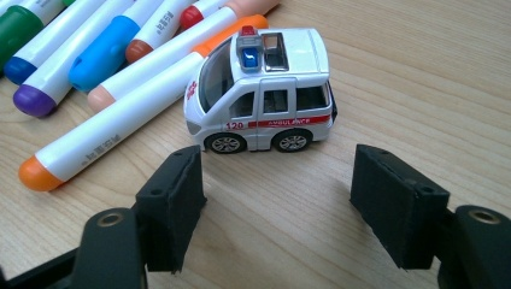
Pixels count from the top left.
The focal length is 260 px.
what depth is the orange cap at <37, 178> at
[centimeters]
around 10 centimeters
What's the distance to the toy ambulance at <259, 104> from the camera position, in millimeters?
around 96 millimeters
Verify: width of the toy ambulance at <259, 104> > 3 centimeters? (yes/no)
yes
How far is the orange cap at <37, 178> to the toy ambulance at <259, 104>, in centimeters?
around 9 centimeters
